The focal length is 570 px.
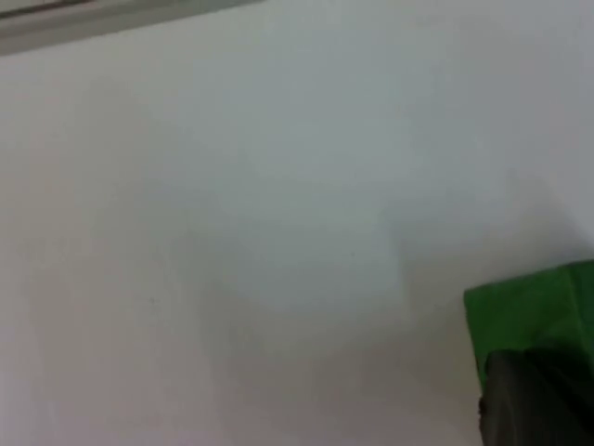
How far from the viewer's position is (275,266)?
0.160 m

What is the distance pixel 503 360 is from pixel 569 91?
11.5 cm

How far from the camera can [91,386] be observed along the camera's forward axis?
14.6cm

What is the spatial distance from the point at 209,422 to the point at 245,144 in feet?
0.255

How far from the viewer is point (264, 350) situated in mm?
154

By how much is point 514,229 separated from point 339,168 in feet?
0.183

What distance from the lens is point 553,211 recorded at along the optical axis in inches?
6.91

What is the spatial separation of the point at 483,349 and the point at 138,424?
9.1 cm

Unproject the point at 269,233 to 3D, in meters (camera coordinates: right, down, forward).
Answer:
(-0.009, 0.000, 0.162)

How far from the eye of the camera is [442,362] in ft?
0.523

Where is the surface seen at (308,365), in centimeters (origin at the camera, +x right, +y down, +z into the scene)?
(0.2, 3.6, 15.5)

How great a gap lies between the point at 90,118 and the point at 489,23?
130 mm

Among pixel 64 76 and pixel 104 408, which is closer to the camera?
pixel 104 408

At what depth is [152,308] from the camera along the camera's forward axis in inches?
6.02

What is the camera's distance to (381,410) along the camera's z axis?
6.07 inches

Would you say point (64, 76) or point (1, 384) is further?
point (64, 76)

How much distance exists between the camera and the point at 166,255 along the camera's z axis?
157mm

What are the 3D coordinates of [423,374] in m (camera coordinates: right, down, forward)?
(0.034, 0.039, 0.158)

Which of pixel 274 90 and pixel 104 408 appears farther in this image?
pixel 274 90

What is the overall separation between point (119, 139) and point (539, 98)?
13.1 cm

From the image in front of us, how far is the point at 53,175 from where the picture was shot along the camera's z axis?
0.158m
